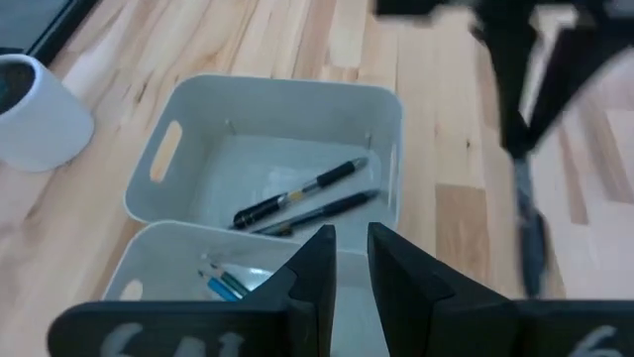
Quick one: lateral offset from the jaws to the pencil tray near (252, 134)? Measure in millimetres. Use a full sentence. The left-right offset of the pencil tray near (252, 134) with respect to the end effector is 83 millimeters to the left.
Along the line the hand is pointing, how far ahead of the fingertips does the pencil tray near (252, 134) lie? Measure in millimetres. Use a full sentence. To be level with the pencil tray near (252, 134), the gripper must still advance 239 millimeters.
